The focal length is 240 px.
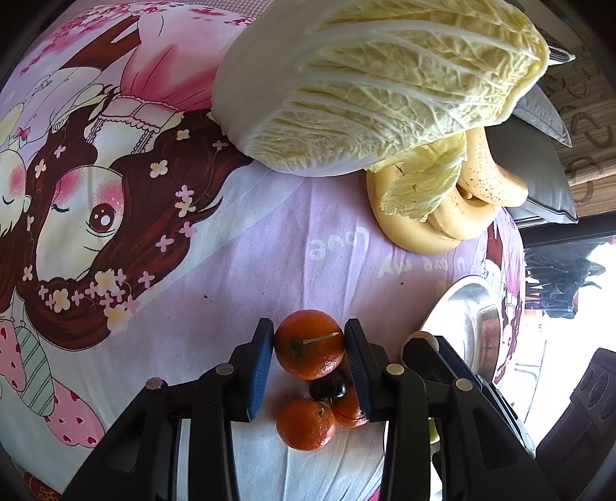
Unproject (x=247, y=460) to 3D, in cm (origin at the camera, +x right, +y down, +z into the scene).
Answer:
(-4.5, 14.8, 12.9)

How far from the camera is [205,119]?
5.39 inches

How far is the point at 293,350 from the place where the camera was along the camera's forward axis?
0.355 ft

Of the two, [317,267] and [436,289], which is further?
[436,289]

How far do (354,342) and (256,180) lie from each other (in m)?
0.119

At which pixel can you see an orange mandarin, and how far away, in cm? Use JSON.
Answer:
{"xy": [309, 344], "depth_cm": 10.8}

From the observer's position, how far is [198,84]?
135 mm

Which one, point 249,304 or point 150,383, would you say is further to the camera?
point 249,304

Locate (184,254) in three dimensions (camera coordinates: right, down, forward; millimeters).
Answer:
(-73, -6, 128)

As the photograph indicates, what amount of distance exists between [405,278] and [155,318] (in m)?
0.201

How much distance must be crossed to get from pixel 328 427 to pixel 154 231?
166 mm

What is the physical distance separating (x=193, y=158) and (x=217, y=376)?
131mm

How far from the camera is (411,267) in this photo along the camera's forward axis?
0.683 feet

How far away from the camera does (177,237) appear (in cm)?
12.7

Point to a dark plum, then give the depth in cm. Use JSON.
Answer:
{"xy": [328, 388], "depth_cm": 14.5}

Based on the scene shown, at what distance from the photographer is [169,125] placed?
12.3 centimetres

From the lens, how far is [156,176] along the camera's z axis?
12.0 cm

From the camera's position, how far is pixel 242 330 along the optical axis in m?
0.140
